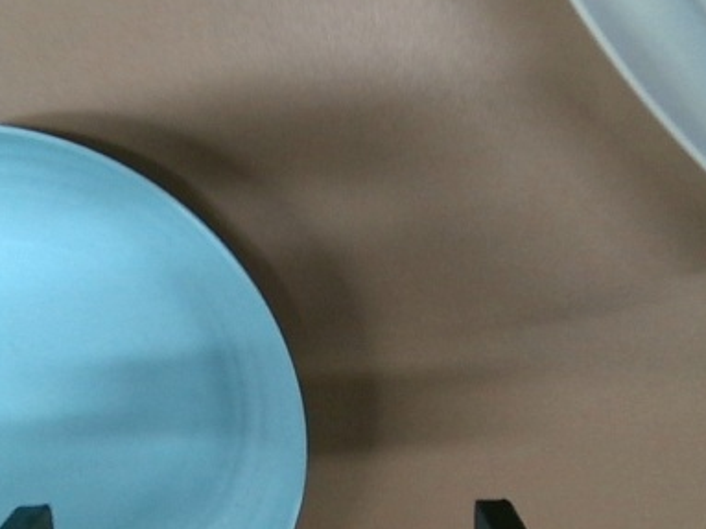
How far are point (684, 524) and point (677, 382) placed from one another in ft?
0.18

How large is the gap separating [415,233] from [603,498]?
11.5cm

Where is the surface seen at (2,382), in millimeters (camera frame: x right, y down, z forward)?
(-123, 41, 243)

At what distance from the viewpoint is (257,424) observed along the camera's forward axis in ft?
0.79

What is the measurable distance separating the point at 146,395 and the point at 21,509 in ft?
0.34

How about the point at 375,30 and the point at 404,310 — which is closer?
the point at 375,30

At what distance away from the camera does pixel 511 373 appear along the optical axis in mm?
239

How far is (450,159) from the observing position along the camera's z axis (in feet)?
0.73

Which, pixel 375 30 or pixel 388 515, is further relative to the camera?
pixel 388 515

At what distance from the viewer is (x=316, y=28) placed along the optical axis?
8.33 inches

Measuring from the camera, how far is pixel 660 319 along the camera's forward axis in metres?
0.23

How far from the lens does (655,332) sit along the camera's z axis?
23.4cm

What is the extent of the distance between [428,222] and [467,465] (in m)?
0.09

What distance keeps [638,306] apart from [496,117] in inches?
3.01

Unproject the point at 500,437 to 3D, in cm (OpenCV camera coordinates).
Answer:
(5.0, 5.9, 24.6)

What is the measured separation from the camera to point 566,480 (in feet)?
0.82

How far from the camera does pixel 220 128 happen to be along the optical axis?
0.22 m

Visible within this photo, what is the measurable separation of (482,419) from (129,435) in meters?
0.12

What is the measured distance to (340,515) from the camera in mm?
256

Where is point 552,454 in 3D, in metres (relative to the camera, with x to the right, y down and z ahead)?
(0.067, 0.064, 0.247)

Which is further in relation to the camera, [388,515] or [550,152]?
[388,515]
